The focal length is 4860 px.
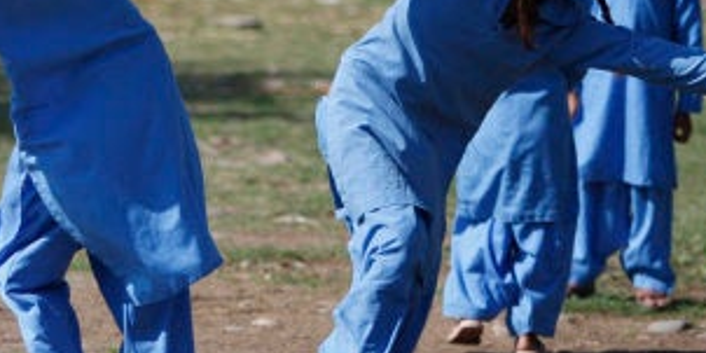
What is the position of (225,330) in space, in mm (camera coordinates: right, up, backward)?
(-388, -470, -14777)

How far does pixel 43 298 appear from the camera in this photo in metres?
10.5

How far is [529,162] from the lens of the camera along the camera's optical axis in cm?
1394

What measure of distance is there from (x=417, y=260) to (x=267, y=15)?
2061 centimetres

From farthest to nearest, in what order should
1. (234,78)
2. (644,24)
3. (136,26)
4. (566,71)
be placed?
(234,78) > (644,24) > (566,71) > (136,26)

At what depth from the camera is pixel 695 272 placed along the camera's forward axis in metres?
17.2

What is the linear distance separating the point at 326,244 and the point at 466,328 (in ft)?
10.5

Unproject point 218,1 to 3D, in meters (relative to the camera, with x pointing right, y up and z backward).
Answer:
(-0.91, 1.19, -33.02)

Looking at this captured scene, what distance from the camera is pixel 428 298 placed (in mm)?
11199

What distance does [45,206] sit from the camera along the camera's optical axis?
10.4 metres

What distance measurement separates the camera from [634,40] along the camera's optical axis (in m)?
11.2

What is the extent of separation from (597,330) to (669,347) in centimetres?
52

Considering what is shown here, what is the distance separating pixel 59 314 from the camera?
10.6 metres

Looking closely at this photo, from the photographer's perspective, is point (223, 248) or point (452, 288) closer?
point (452, 288)

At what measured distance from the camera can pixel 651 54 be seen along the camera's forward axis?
11.2 m

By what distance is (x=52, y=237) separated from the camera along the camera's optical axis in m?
10.5

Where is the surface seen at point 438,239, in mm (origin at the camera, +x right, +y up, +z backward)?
(196, -145, -11191)

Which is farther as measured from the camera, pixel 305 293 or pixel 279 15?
pixel 279 15

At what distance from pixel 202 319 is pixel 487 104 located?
3.85 metres

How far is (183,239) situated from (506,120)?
389 centimetres

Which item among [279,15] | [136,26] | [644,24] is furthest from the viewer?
[279,15]

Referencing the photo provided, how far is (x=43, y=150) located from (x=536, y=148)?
3915mm
